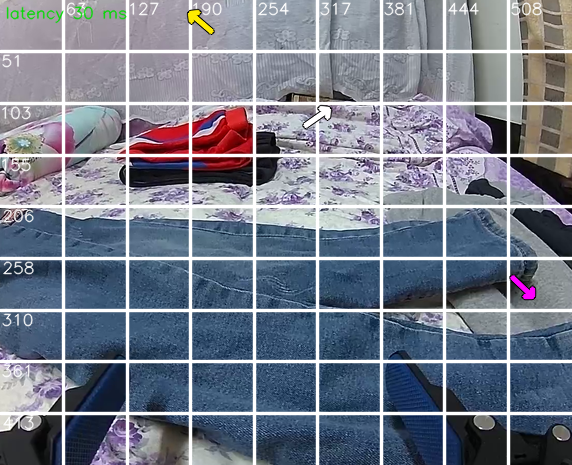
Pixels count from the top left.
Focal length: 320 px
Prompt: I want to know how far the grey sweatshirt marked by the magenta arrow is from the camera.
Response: About 19 cm.

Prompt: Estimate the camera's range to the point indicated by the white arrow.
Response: The depth is 74 cm.

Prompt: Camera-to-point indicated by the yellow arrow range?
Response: It's roughly 69 cm from the lens.

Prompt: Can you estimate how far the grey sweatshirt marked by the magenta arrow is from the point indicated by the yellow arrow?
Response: About 93 cm, straight-line.

